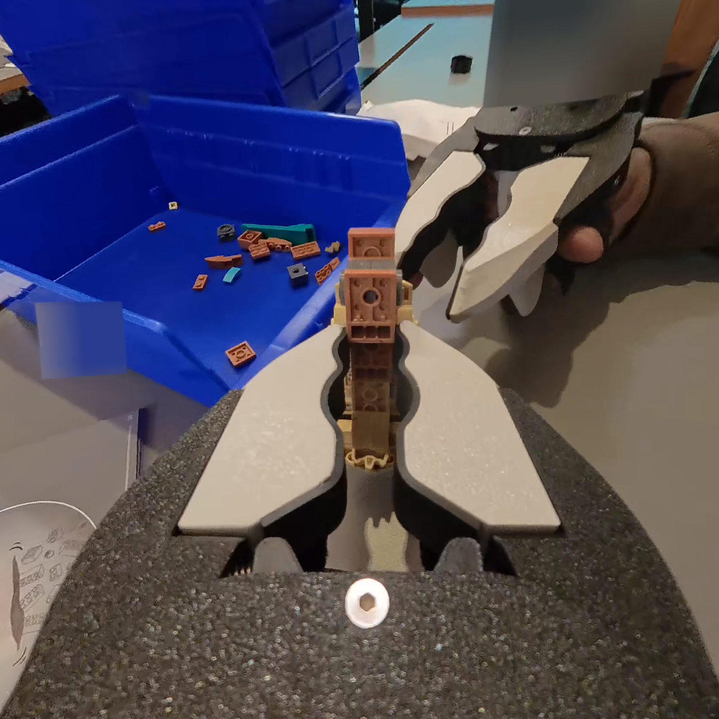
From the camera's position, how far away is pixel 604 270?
11.17 inches

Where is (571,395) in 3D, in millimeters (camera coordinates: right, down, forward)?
(129, 22, 217)

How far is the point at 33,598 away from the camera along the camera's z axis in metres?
0.173

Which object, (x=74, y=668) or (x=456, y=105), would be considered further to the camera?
(x=456, y=105)

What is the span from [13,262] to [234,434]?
0.351 meters

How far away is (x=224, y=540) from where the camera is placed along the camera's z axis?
0.206ft

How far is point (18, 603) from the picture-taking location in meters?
0.172

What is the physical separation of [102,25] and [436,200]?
35.4cm

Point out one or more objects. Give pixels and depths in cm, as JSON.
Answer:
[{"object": "grey tabletop", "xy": [642, 437], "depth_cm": 19.7}]

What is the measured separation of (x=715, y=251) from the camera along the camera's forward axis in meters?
0.270

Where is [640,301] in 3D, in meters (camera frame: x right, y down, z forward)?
(0.207, -0.043, 0.260)

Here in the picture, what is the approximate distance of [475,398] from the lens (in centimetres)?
9.1

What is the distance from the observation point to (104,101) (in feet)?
1.088

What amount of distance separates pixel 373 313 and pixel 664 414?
197 millimetres

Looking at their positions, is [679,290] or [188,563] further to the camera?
[679,290]

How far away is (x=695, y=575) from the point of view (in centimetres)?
15.7

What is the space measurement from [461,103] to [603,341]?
0.680 meters
